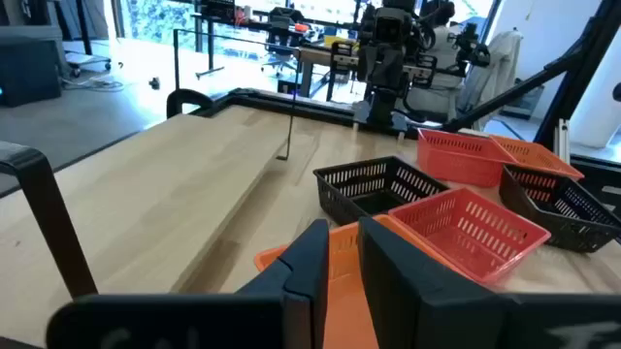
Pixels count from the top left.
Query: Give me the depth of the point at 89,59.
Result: approx. 333.4 cm
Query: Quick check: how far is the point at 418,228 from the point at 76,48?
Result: approx. 462.2 cm
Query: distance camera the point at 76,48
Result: approx. 362.7 cm
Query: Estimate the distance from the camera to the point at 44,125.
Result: approx. 217.5 cm
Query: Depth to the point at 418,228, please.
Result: approx. 39.2 cm
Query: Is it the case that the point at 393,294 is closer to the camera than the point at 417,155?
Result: yes
